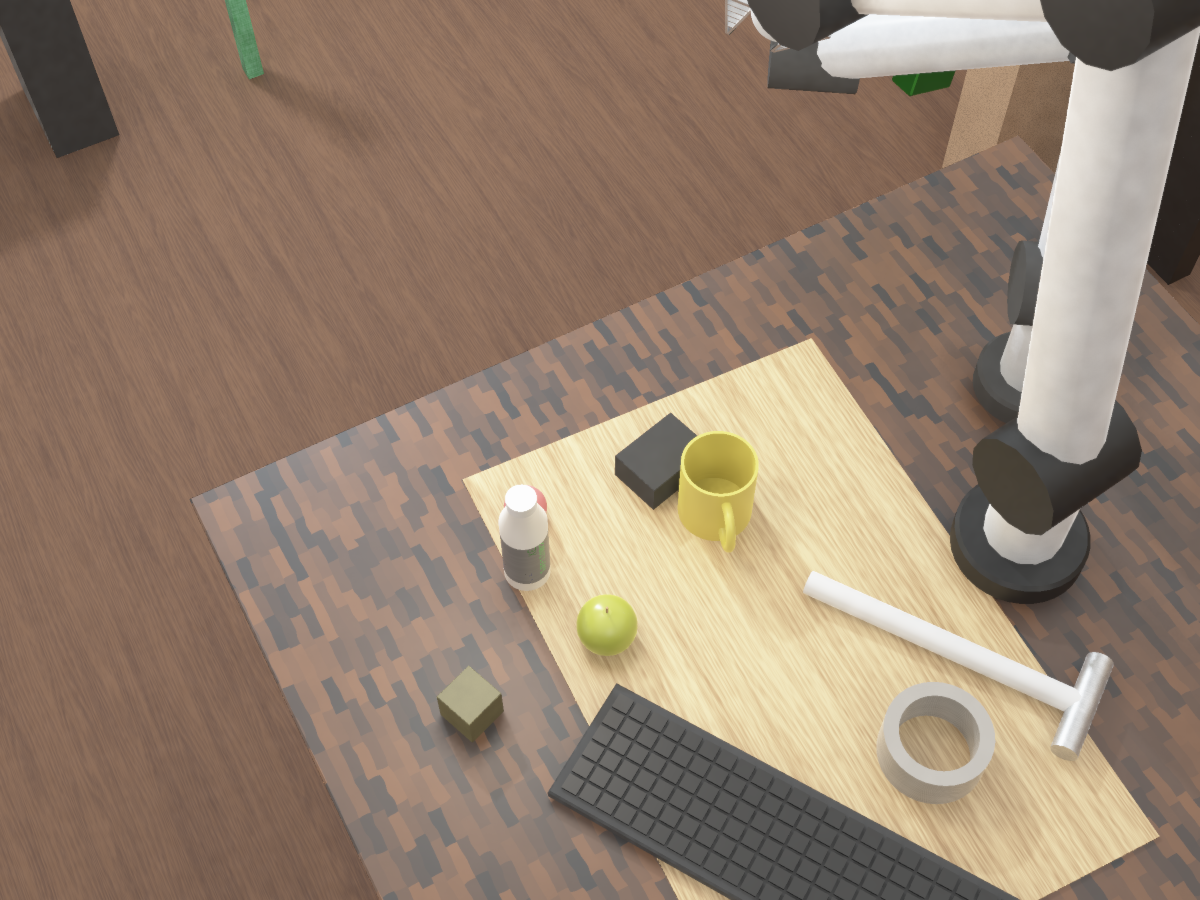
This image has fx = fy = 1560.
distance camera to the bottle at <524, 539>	5 feet.
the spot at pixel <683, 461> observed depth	5 feet.
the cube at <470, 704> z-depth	5 feet.
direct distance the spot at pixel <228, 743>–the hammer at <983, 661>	4 feet.
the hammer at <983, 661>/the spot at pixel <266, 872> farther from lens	The spot at pixel <266, 872>.
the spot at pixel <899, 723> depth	5 feet.
